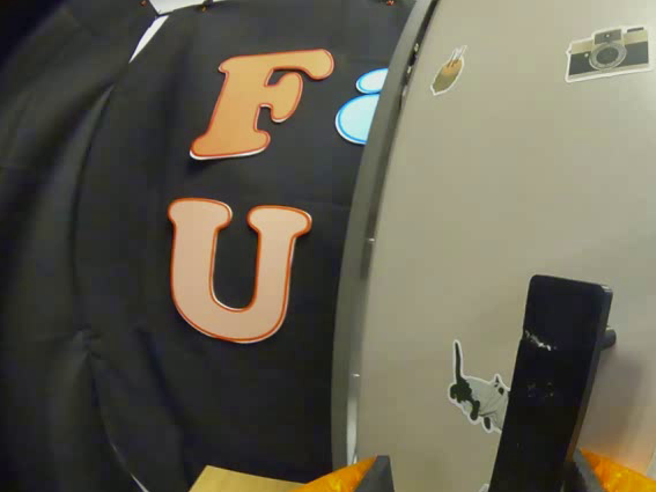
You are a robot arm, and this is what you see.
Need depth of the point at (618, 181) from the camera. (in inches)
4.5 inches
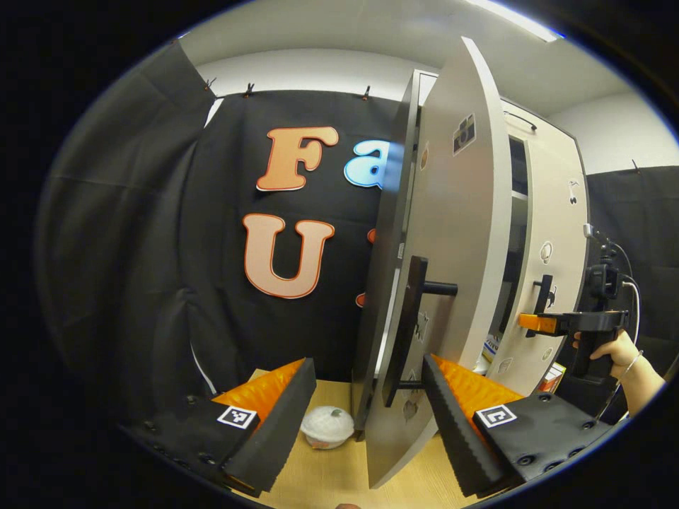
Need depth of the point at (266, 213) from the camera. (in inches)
30.0 inches
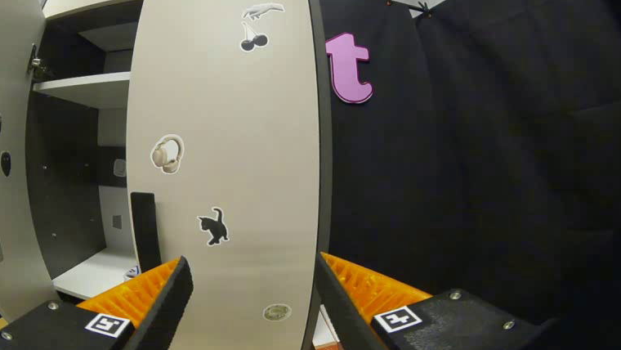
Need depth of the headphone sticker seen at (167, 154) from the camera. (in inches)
11.1 inches
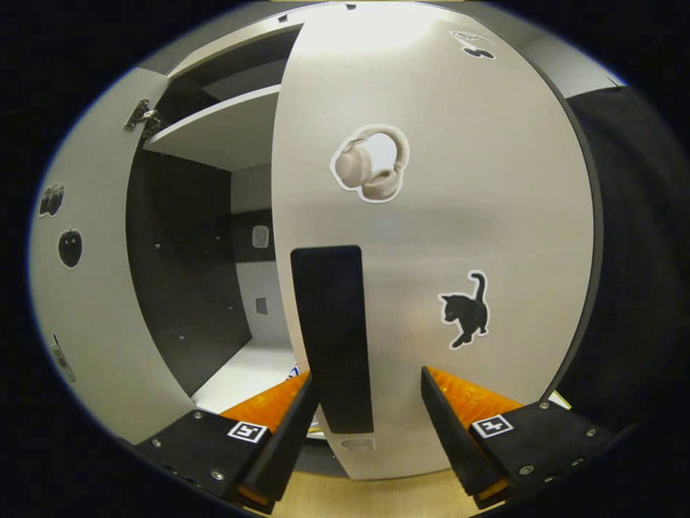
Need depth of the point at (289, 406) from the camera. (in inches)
3.9 inches
